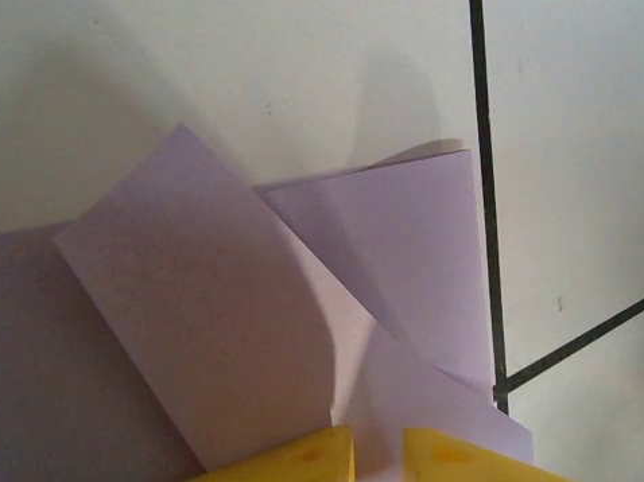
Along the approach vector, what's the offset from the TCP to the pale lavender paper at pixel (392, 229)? 20 millimetres.
